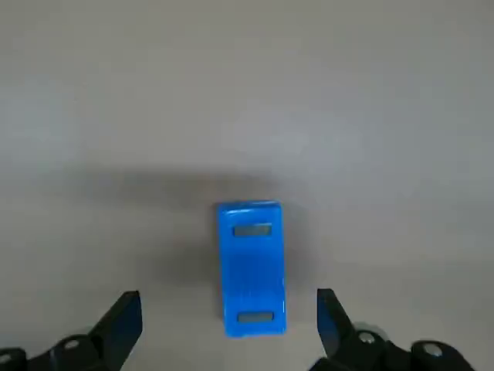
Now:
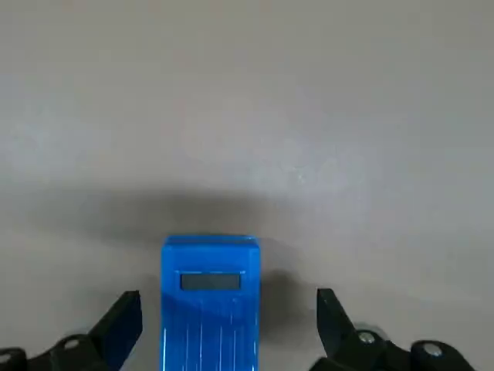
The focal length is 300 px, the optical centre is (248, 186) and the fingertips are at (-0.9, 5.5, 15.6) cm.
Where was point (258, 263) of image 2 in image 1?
[281, 221]
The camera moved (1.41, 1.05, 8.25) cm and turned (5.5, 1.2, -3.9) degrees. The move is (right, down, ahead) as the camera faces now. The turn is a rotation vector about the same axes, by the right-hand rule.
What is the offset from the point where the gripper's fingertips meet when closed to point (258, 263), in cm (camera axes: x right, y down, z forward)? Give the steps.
Same point in image 1: (281, 221)
Lens distortion: small
Corrected for the turn = (281, 221) rotated by (-5.5, -1.2, 3.9) degrees = (272, 252)
Parallax in x = 272 - 258 = 14 px
Pixels from centre = 272 - 248 = 24 px
Depth = (focal length × move right - pixels from centre × move ahead) / parallax = (300 × 1.41 - 24 × 8.25) / 14 = (423 - 198) / 14 = 225 / 14 = 16.1 cm
Right of the camera = (x - centre x) × depth / focal length = (258 - 248) × 16.1 / 300 = 0.5 cm
Down from the camera = (y - centre y) × depth / focal length = (263 - 186) × 16.1 / 300 = 4.1 cm
From the fingertips = (right, down, depth) - fingertips = (0.5, 4.1, 16.1) - (-0.9, 5.5, 15.6) = (1.4, -1.4, 0.5) cm
Between the fingers? maybe
